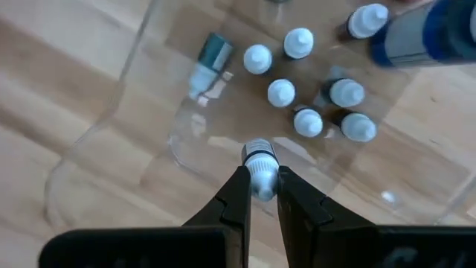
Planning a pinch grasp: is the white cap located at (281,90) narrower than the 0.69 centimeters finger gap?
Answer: no
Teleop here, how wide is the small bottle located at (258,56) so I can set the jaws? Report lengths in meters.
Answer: roughly 0.017 meters
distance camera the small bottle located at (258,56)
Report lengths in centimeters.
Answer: roughly 14.3 centimeters
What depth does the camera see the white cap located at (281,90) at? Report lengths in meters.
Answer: roughly 0.148 meters
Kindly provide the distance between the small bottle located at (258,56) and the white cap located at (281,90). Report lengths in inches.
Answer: roughly 1.0 inches
